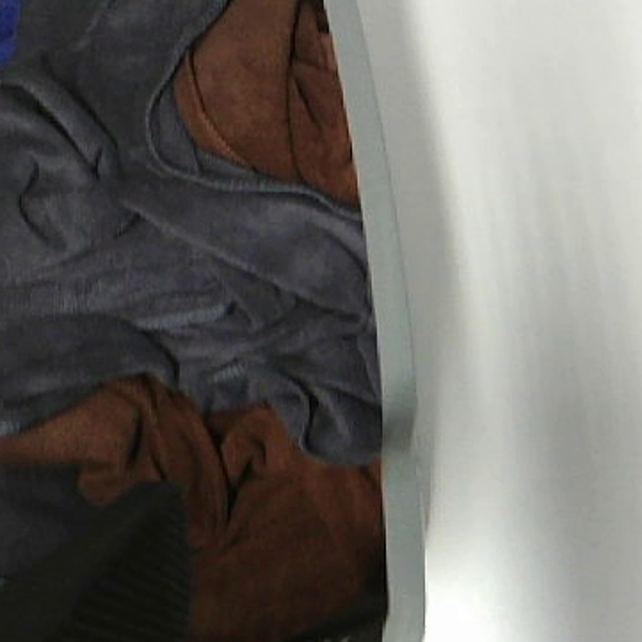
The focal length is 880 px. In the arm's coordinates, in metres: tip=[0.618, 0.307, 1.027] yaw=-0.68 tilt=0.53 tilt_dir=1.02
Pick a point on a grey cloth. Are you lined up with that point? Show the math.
Grey cloth: at (61, 251)
Where the gripper would land: (460, 484)
Offset right in the picture ≈ -0.173 m
Offset up in the picture ≈ 0.098 m
Picture right, in the arm's axes = (cos(yaw), sin(yaw)) = (cos(-0.68), sin(-0.68)) = (0.778, -0.629)
Picture up, in the arm's axes = (-sin(yaw), cos(yaw)) = (0.629, 0.778)
Move = offset right * picture right + offset up * picture up = -0.173 * (0.778, -0.629) + 0.098 * (0.629, 0.778) = (-0.073, 0.185) m
Target = tip + move = (0.618, 0.307) + (-0.073, 0.185) = (0.545, 0.492) m
Distance to move = sqrt((-0.073)^2 + 0.185^2) = 0.199 m
Lined up (within 0.02 m)? 0.199 >= 0.02, so no
